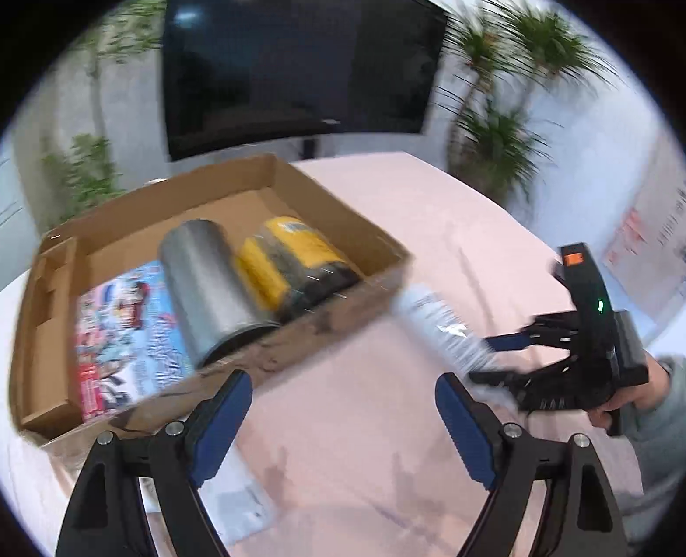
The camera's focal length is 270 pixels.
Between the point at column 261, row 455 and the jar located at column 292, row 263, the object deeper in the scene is the jar located at column 292, row 263.
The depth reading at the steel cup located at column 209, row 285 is 22.9 centimeters.
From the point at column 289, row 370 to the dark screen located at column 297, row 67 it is 87.0 centimeters.
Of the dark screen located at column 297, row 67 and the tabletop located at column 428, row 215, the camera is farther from the dark screen.
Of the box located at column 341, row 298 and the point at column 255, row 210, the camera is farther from the point at column 255, row 210.
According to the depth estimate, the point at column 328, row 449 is 20.0 centimeters from the camera.
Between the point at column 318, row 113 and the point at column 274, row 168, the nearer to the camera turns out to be the point at column 274, row 168.
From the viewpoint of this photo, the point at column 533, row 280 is 40.7 centimeters away.
